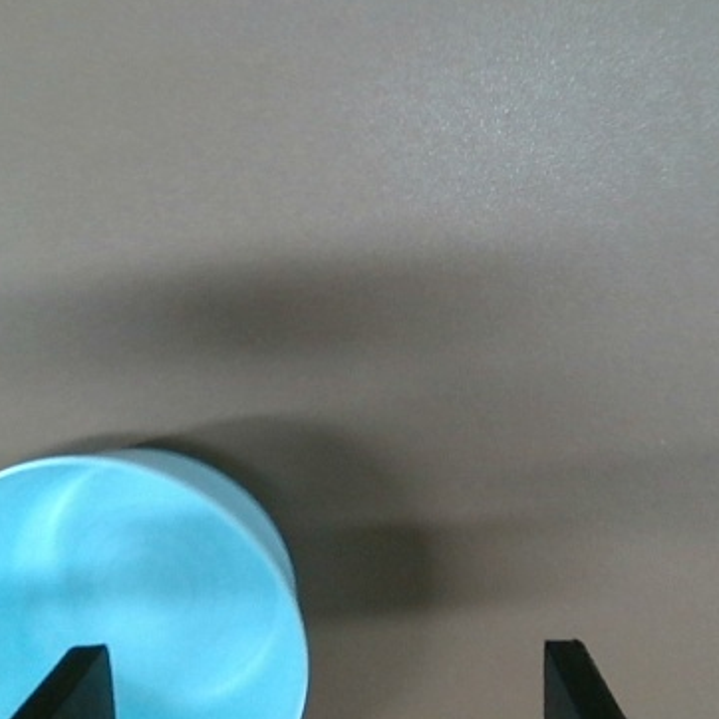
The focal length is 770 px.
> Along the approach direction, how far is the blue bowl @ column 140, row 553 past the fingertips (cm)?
Still 9.9 centimeters.
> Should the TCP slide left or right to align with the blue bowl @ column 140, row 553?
I'd say left.
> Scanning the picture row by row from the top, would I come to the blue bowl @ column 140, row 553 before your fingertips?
Yes.
